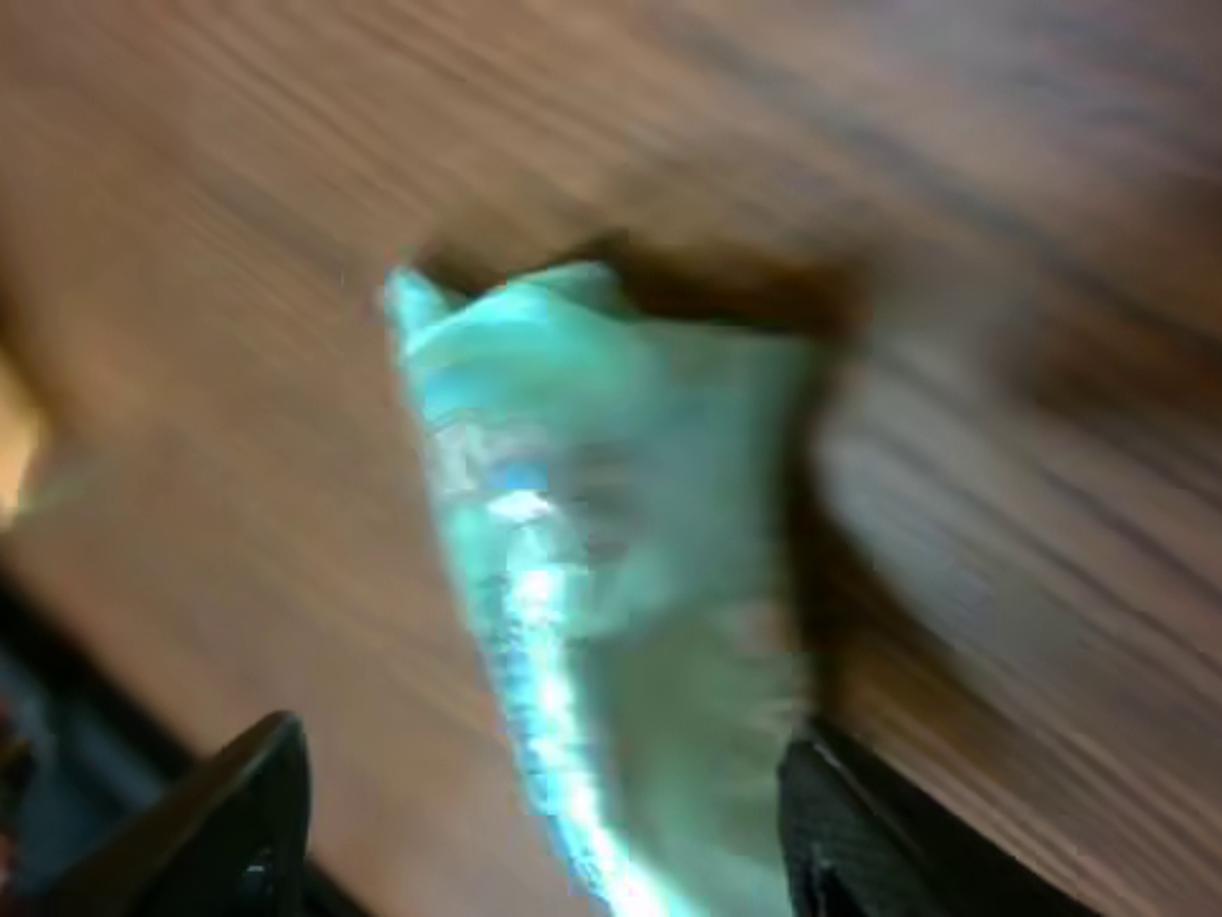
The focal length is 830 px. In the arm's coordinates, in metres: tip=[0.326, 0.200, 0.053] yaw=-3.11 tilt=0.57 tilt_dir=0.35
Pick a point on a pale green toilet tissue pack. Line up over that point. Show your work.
Pale green toilet tissue pack: at (602, 411)
Going straight down, the gripper lands at: (642, 613)
Offset right in the image ~ -0.011 m
Offset up in the image ~ 0.025 m
Image right, in the arm's axes = (cos(yaw), sin(yaw)) = (cos(-3.11), sin(-3.11)) = (-1.000, -0.032)
Image up, in the arm's axes = (-sin(yaw), cos(yaw)) = (0.032, -1.000)
Move = offset right * image right + offset up * image up = -0.011 * (-1.000, -0.032) + 0.025 * (0.032, -1.000) = (0.012, -0.025) m
Goal = tip + move = (0.326, 0.200) + (0.012, -0.025) = (0.338, 0.175) m
Length of the move = sqrt(0.012**2 + (-0.025)**2) = 0.028 m
Already lined up (within 0.02 m)? 0.028 >= 0.02, so no
